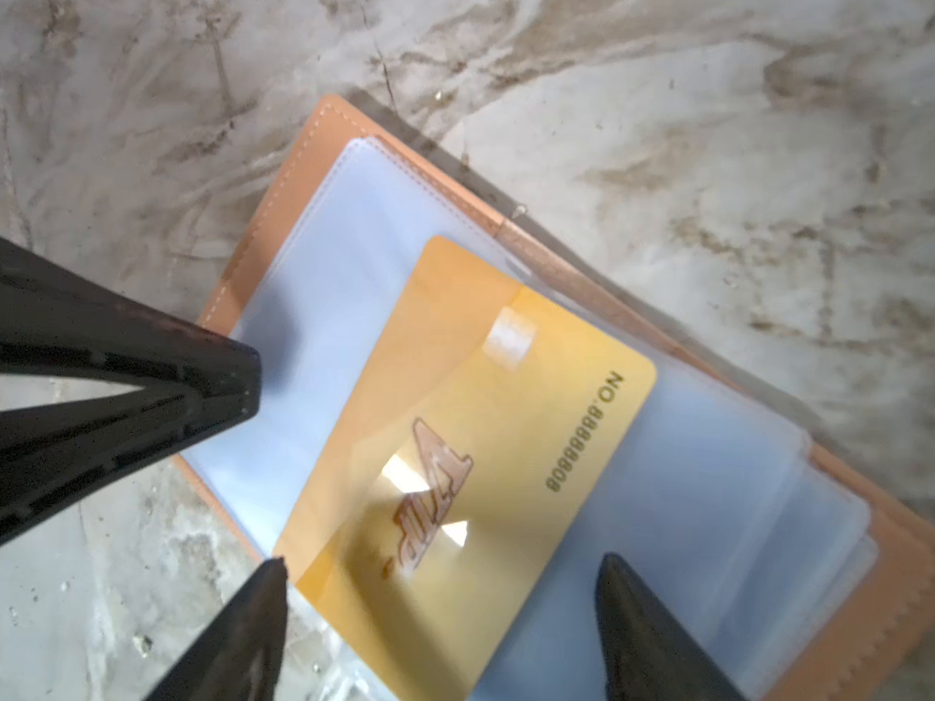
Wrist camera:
To line the gripper up with the wallet, it should move 2.6 in right and 0.4 in up.
To line the gripper up with the gold credit card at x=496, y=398, it should move 0.4 in right and 1.2 in up.
